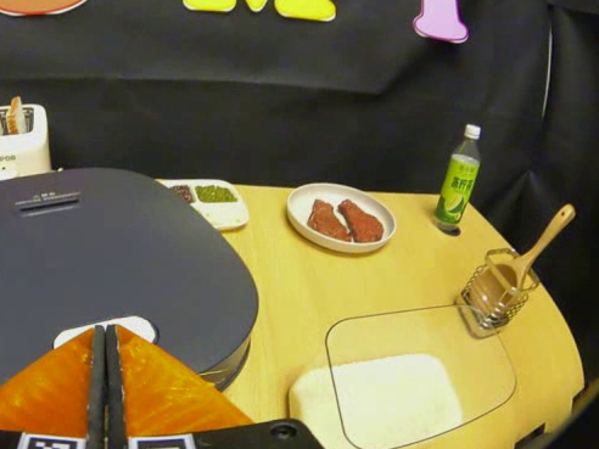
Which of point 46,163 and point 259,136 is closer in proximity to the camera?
point 46,163

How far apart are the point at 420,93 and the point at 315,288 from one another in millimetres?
677

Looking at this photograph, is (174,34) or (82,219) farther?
(174,34)

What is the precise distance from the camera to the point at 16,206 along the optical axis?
0.227 meters

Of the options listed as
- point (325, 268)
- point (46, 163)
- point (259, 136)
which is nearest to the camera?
point (46, 163)

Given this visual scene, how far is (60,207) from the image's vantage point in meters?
0.243

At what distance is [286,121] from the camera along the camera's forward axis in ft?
2.857

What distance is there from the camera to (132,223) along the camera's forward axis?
0.251 m

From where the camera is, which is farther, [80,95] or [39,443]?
[80,95]

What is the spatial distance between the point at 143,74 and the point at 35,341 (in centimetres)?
71.1

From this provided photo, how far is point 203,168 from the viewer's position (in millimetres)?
865

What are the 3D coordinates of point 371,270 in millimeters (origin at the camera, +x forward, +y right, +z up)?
(594, 116, -80)

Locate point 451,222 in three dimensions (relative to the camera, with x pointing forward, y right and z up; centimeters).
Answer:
(74.0, 31.2, -0.7)

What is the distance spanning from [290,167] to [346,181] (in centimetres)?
16.7

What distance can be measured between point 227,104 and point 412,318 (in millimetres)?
614

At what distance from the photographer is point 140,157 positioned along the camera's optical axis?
788mm

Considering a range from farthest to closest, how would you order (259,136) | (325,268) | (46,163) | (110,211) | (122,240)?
1. (259,136)
2. (325,268)
3. (46,163)
4. (110,211)
5. (122,240)

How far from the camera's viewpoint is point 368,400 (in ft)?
1.157

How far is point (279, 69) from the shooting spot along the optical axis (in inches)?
31.47

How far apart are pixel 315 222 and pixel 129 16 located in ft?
1.897

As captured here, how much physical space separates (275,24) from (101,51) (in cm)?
38.4

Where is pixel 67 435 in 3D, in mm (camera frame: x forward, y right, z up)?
(72, -47, -63)

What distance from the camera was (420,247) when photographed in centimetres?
67.8
